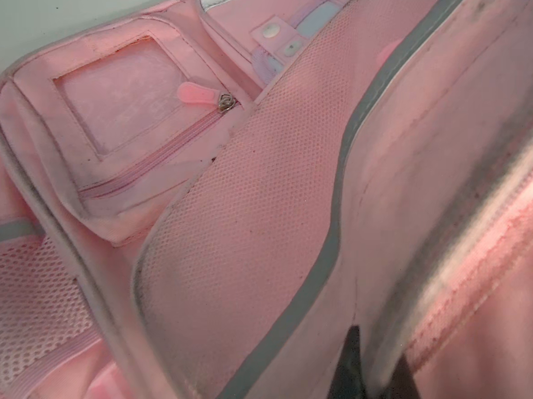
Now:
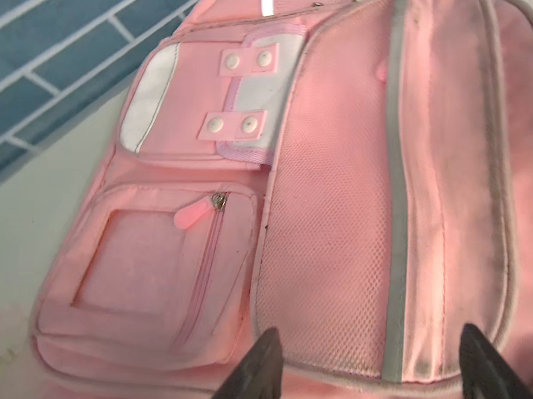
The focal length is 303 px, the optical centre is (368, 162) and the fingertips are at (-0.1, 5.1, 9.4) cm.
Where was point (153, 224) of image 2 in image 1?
[165, 75]
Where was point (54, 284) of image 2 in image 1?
[56, 52]
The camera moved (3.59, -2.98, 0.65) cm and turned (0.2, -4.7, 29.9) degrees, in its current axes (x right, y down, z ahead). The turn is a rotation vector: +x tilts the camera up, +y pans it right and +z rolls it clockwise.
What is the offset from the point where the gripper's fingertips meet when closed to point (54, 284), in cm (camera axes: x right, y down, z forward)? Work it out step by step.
Same point in image 1: (56, 52)
Lens distortion: small, but non-square pixels can throw off triangulation
Depth by eye ≈ 22.0 cm
Right of the camera ≈ -22.9 cm
Down from the camera ≈ 8.2 cm
Offset = (right, down, depth) − fingertips = (-22.9, 8.2, 22.0) − (-0.1, 5.1, 9.4) = (-22.8, 3.1, 12.6) cm
Would the fingertips close on that exact spot? no
